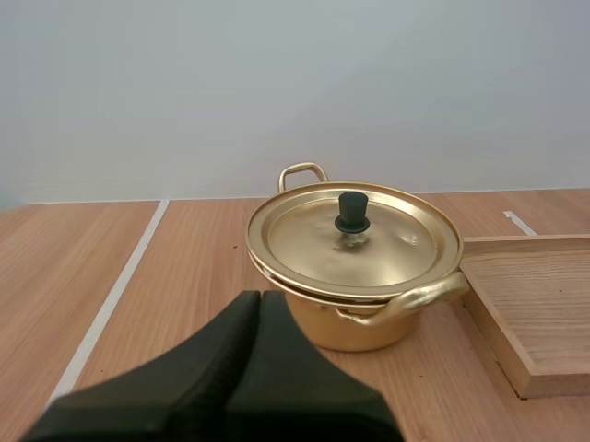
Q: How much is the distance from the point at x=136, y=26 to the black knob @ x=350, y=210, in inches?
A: My estimate is 12.3 in.
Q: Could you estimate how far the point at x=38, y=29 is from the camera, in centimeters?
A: Roughly 37.8 cm from the viewpoint.
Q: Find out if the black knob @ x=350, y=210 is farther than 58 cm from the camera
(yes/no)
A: No.
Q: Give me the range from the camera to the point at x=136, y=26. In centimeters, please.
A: That's 38.1 cm.
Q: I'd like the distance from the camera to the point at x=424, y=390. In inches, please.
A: The depth is 9.7 in.
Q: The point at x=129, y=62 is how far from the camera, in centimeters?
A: It's roughly 39.9 cm from the lens.
